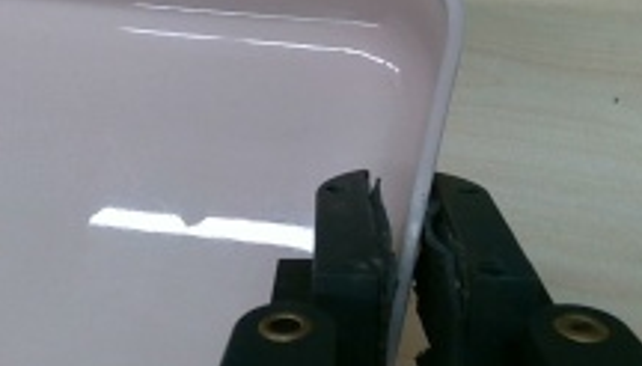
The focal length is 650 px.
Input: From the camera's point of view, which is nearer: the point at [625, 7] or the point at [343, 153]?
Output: the point at [343, 153]
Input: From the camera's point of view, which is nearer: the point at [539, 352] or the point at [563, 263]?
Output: the point at [539, 352]
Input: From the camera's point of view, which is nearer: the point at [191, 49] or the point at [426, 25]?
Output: the point at [426, 25]
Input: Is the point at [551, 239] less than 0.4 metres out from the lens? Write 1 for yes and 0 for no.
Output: 1
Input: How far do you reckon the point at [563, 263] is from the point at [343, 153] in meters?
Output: about 0.079 metres
